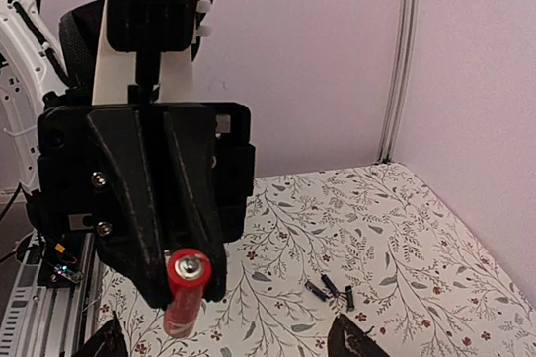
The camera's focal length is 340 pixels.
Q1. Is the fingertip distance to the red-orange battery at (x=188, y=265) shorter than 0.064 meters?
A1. yes

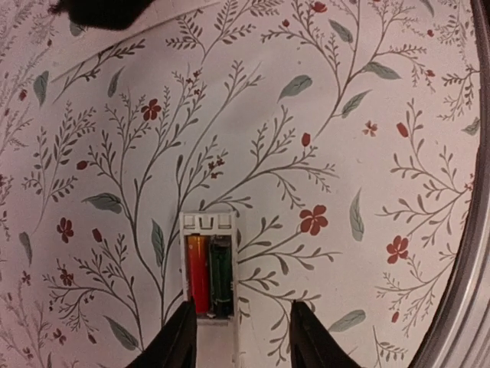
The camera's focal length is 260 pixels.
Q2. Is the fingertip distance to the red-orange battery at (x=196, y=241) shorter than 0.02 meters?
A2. no

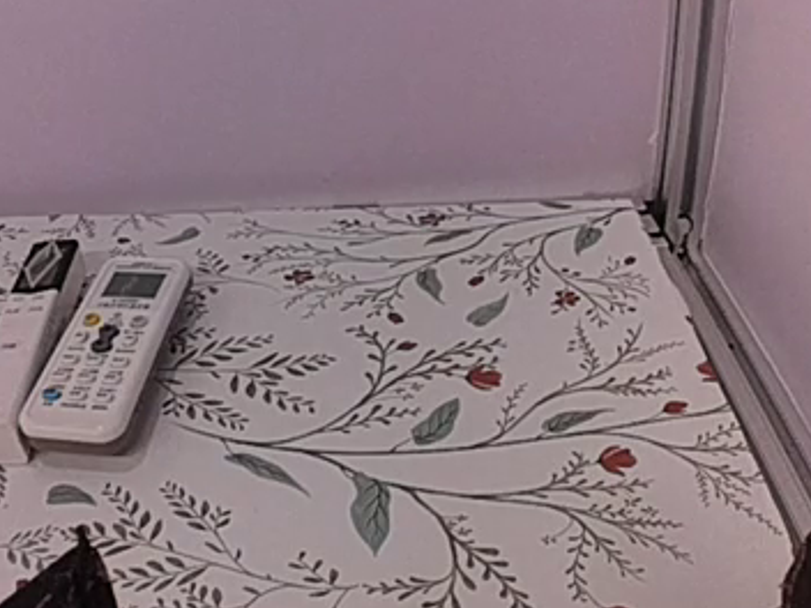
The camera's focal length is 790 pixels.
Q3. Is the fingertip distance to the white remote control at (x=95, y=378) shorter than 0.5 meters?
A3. yes

